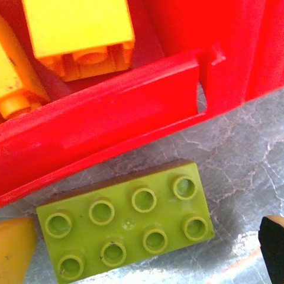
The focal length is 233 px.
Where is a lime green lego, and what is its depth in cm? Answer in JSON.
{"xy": [128, 231], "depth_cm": 8.9}
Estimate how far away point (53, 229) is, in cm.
8.5
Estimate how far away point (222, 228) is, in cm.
11.1
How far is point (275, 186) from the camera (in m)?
0.114
